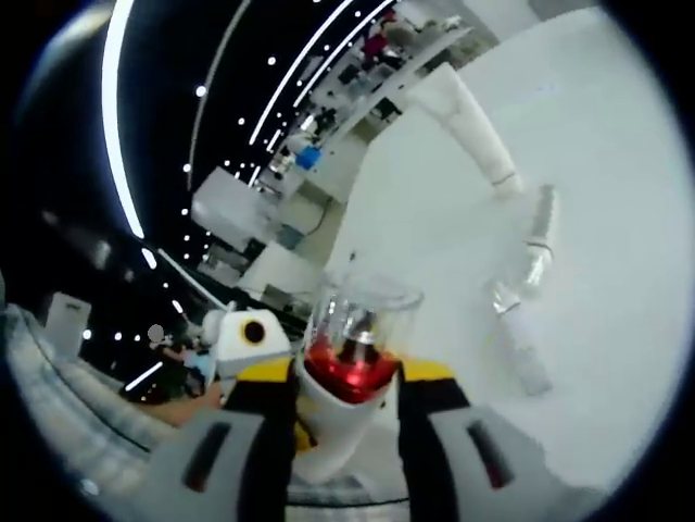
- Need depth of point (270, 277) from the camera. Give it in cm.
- About 188.7 centimeters from the camera.
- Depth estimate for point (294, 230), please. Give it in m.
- It's roughly 4.049 meters from the lens.
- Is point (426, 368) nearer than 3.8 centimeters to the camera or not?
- no
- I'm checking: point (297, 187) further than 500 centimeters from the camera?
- no
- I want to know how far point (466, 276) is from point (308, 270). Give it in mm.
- That's roughly 1952 millimeters.
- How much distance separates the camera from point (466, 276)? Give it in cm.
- Around 24.7 centimeters.
